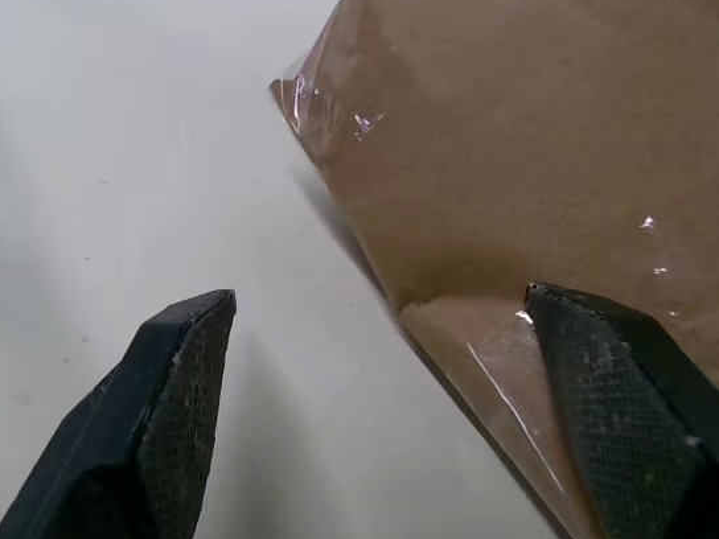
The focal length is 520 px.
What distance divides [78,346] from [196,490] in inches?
2.26

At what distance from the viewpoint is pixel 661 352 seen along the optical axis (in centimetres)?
7.3

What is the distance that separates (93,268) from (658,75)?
0.13 metres

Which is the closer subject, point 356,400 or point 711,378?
point 711,378

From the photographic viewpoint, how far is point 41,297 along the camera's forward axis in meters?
0.12

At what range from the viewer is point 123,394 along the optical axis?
66mm

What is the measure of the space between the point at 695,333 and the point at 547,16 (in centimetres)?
6.4

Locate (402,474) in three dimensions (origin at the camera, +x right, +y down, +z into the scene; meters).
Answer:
(0.009, 0.041, 0.107)

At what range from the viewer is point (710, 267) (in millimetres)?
90

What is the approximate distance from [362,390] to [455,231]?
41mm

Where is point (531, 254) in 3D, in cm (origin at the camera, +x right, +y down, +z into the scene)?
(3.3, -0.3, 10.3)

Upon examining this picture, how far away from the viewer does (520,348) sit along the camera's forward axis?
103mm

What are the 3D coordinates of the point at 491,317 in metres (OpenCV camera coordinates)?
(0.026, 0.010, 0.107)

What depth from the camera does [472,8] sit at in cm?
10.8

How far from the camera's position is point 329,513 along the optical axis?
10.1 cm

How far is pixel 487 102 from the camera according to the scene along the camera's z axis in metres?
0.11

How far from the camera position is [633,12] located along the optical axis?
0.316 ft

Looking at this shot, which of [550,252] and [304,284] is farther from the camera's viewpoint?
[304,284]

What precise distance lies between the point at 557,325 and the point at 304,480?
2.23 inches

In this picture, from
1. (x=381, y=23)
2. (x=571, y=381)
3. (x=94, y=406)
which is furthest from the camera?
(x=381, y=23)

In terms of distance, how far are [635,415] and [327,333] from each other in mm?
70

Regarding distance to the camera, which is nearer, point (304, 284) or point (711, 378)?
point (711, 378)

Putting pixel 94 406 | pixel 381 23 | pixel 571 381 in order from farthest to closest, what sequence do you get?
pixel 381 23, pixel 571 381, pixel 94 406
